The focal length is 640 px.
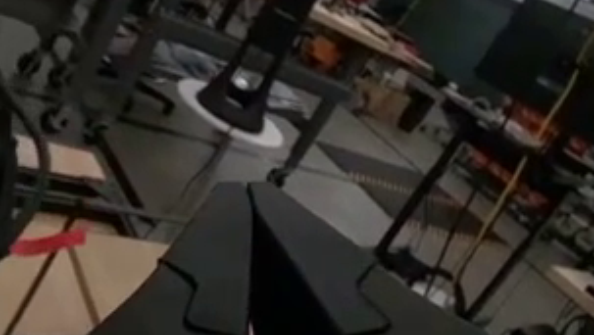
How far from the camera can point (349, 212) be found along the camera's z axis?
3.720m

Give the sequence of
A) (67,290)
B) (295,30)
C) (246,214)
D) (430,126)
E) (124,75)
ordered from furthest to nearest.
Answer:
1. (430,126)
2. (124,75)
3. (295,30)
4. (67,290)
5. (246,214)

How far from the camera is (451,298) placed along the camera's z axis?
2.768m

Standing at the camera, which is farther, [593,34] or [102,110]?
[102,110]

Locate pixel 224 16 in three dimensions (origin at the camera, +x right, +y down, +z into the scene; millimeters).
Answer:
(-372, -763, 3160)

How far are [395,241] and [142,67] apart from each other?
1581 millimetres

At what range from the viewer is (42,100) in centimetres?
284.4

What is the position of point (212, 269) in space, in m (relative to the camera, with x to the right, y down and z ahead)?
(-0.010, 0.011, 0.073)

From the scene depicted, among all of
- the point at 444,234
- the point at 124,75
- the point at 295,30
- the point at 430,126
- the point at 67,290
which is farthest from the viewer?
the point at 430,126

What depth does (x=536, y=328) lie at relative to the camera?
7.298ft

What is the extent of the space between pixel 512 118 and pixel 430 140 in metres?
3.398

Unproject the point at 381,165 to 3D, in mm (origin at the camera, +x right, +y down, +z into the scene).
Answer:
(586, -26, 4867)

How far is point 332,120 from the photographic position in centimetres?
527.1

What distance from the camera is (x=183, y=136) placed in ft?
11.503

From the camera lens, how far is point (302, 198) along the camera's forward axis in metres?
3.521

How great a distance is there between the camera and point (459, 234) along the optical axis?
13.150 feet

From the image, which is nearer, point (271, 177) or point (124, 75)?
point (124, 75)

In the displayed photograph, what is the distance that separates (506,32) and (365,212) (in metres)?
1.349

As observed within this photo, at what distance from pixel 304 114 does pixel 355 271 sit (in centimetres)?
357.1

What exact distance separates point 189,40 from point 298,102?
994mm

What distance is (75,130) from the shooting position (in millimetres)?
2799

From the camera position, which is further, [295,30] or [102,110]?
[102,110]

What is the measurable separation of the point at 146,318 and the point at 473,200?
437.4 centimetres
